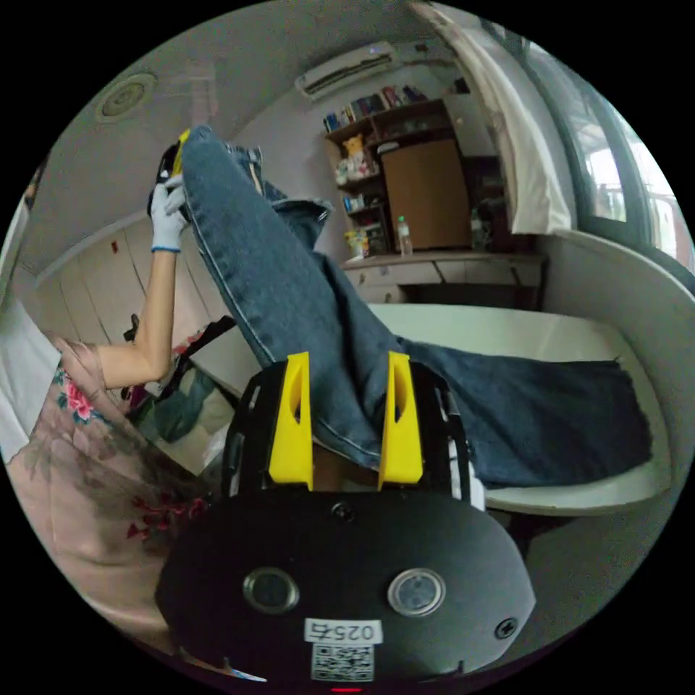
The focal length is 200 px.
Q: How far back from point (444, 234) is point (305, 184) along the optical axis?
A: Around 53 centimeters.
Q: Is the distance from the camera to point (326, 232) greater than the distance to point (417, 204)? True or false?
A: True.
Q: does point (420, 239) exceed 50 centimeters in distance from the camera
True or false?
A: True.
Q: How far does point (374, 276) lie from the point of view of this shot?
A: Around 128 centimeters.
